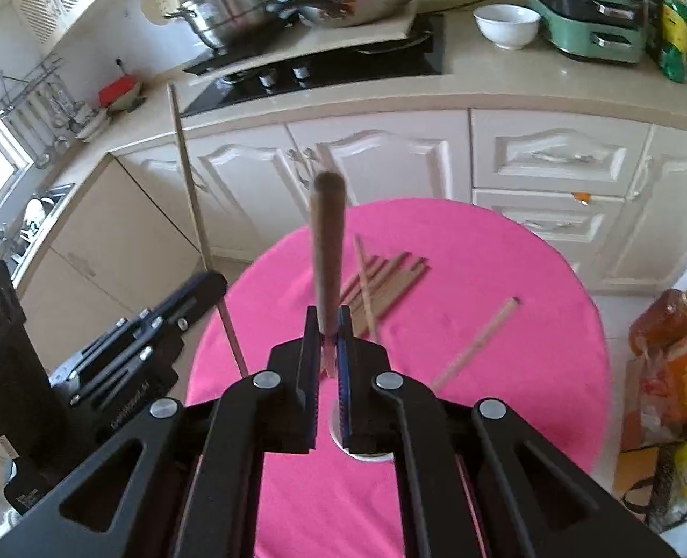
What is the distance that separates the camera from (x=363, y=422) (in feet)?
0.247

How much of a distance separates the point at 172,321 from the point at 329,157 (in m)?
0.675

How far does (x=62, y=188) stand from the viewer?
37.19 inches

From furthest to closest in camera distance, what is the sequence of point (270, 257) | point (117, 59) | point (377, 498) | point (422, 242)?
point (117, 59), point (270, 257), point (422, 242), point (377, 498)

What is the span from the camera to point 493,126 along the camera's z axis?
0.539 metres

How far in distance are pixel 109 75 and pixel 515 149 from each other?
1.943m

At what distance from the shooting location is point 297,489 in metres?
0.337

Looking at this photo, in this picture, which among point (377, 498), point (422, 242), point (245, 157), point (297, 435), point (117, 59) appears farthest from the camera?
point (117, 59)

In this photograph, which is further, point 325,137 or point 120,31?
point 120,31

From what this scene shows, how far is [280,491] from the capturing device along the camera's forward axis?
1.114 feet

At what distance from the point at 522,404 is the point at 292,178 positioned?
2.474 ft

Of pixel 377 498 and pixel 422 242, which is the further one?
pixel 422 242

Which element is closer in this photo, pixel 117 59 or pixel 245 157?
pixel 245 157

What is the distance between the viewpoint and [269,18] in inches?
26.92

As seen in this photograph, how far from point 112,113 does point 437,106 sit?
1.594m

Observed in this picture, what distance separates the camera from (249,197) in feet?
3.250

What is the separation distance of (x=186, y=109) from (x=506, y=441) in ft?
3.539

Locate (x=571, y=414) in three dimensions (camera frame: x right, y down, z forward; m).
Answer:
(0.255, 0.162, 0.286)

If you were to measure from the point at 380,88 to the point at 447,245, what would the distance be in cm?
35.2

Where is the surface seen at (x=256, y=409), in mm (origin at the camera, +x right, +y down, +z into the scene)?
(-20, 32, 73)

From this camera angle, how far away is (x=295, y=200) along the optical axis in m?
0.936

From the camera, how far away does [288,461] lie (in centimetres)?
35.9

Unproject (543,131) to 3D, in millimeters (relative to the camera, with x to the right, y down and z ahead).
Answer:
(392, -267, 507)
